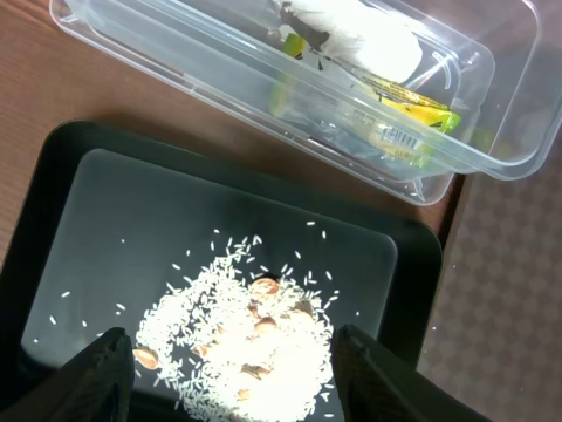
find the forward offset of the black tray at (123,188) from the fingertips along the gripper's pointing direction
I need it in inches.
It's 7.4 in.
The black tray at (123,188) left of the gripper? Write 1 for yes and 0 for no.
1
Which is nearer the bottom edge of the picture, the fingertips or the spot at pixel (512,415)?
The spot at pixel (512,415) is closer to the bottom edge than the fingertips.
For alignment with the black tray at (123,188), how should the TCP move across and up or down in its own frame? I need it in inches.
Go 3.0 in left and 1.4 in down.
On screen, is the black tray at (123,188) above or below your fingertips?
The black tray at (123,188) appears above the fingertips in the picture.
